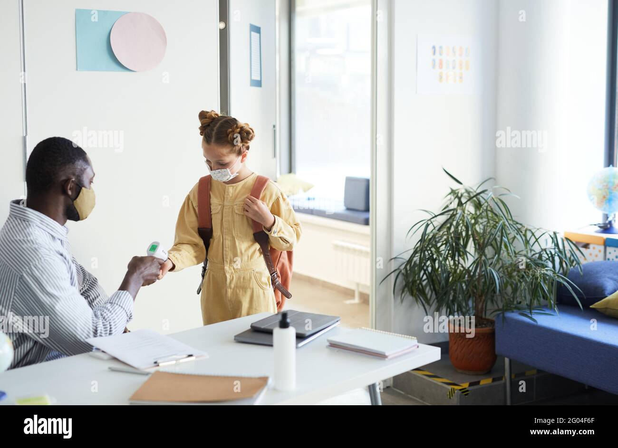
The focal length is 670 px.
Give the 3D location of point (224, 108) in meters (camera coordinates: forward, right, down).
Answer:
(3.77, -0.48, -0.66)

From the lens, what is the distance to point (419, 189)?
13.4 ft

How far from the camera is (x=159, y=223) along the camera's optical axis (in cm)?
358

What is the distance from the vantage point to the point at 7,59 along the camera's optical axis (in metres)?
3.12

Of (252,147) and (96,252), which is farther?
(252,147)

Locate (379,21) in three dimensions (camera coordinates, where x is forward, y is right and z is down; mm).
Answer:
(3873, 407, -1177)

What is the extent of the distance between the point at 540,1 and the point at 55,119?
2.85 m

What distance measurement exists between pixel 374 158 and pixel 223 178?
1438mm

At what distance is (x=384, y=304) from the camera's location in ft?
13.3

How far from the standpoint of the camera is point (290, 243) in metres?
2.71

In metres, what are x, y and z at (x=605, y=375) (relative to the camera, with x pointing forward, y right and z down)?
(3.05, 1.36, 0.69)

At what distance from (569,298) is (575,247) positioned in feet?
1.45

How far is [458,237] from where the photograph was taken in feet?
12.3

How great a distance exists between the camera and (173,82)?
11.7 feet

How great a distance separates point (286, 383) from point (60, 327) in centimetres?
74

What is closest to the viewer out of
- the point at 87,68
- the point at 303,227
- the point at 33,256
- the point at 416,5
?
the point at 33,256

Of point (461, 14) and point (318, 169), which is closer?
point (461, 14)

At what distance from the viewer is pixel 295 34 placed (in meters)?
6.30

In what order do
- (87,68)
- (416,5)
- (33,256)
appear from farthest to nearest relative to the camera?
(416,5) → (87,68) → (33,256)

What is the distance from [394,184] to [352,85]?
7.23 ft

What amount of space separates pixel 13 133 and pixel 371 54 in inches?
77.5

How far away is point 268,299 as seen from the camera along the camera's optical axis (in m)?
2.77

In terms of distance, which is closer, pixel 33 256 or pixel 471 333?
pixel 33 256
